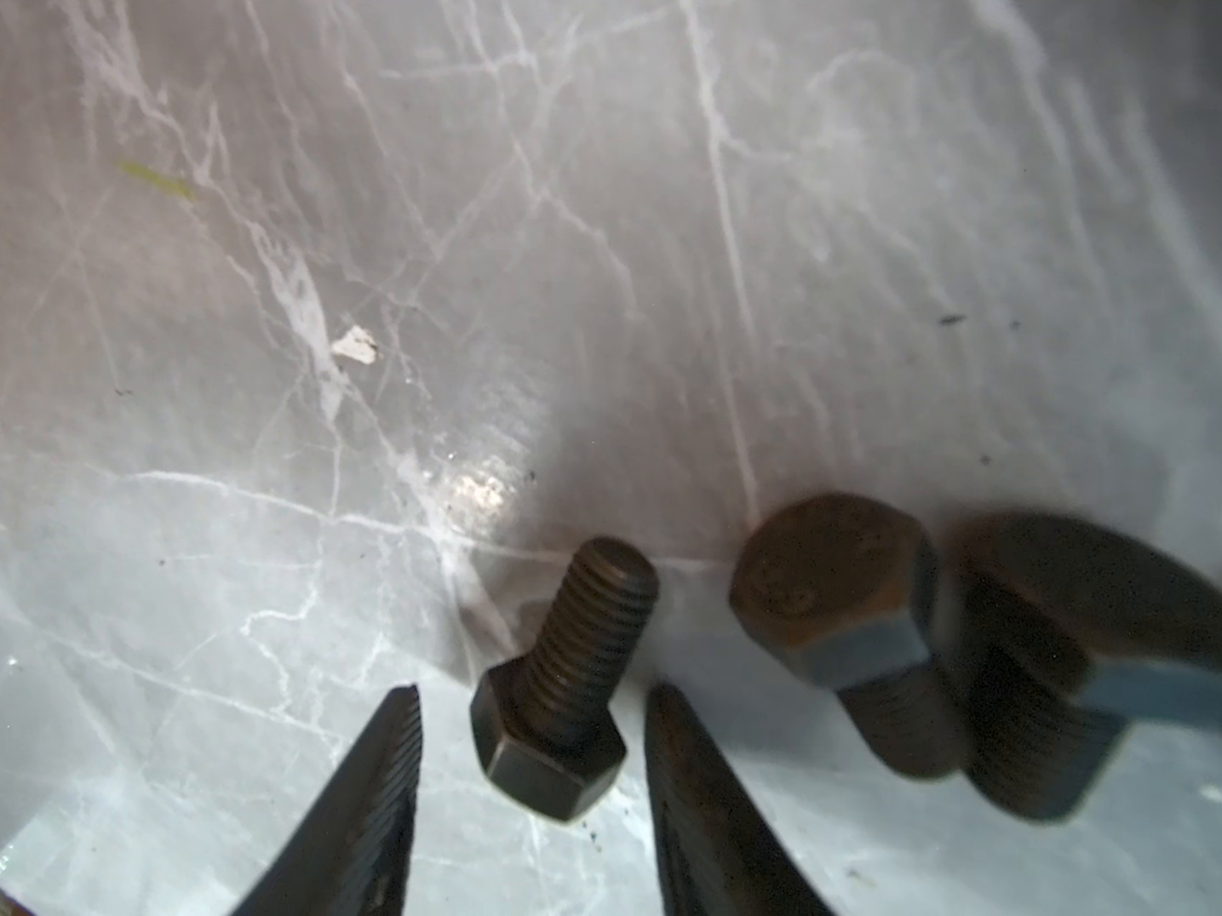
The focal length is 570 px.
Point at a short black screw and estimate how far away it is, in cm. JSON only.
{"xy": [560, 691], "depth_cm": 8.4}
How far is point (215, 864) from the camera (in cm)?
13.8
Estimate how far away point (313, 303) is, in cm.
9.4
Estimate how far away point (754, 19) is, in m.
0.070
